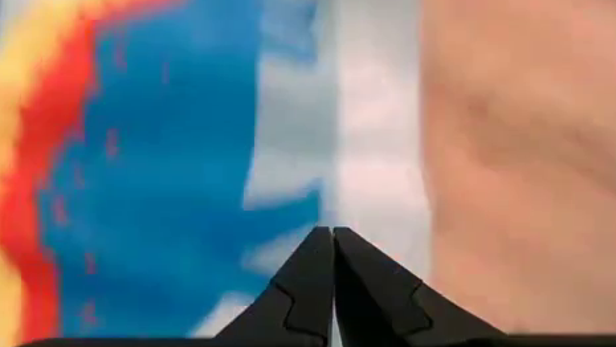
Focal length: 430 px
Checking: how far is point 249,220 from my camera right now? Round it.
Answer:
About 21 cm.
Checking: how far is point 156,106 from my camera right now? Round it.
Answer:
About 21 cm.
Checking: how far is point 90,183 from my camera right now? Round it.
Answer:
About 20 cm.
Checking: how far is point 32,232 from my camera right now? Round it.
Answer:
About 19 cm.
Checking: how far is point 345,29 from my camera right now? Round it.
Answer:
About 23 cm.
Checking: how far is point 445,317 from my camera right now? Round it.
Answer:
About 6 cm.
